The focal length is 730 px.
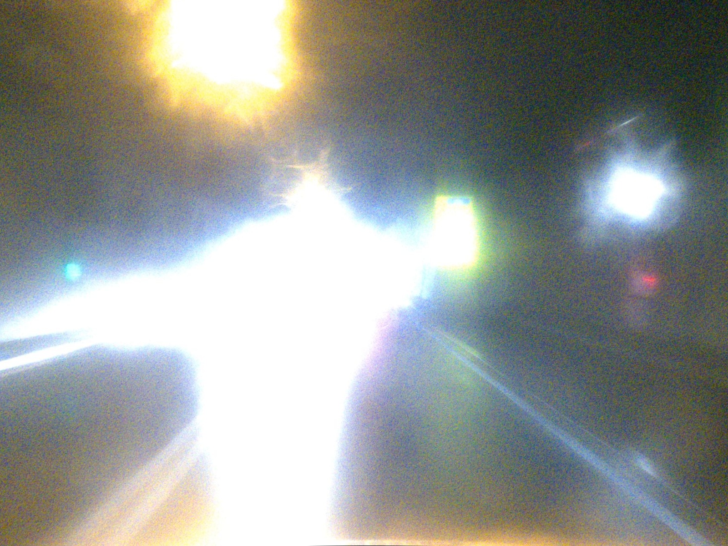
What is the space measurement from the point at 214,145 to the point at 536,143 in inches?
635

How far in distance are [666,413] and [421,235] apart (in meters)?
25.7

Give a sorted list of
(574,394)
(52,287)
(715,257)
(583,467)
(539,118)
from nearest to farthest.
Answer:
(583,467) → (574,394) → (715,257) → (52,287) → (539,118)

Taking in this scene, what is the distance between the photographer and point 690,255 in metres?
12.4

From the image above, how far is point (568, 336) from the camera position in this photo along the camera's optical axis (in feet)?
52.9

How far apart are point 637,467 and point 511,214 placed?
27.7m

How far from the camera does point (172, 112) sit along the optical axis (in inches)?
645

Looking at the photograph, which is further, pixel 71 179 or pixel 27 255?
pixel 71 179

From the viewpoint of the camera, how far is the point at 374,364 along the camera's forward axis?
109 ft

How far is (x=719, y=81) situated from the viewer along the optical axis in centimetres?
1151

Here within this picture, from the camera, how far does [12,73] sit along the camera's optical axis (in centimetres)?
1274

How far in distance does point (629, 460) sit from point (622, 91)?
9168 millimetres

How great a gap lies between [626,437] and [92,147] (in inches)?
580

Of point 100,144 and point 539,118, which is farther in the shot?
point 539,118

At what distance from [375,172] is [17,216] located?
20.5m

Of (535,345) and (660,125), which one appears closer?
(660,125)

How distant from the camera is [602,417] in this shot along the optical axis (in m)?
7.83

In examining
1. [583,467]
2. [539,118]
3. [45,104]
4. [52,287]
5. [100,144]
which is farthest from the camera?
[539,118]

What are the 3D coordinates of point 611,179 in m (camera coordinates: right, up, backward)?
(4.62, 1.65, -13.67)

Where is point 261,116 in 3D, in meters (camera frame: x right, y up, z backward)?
(-2.30, 3.36, -16.54)

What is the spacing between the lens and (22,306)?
1457 centimetres

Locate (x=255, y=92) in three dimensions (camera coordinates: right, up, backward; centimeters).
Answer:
(-227, 358, -1532)

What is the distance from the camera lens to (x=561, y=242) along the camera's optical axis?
32.5 meters
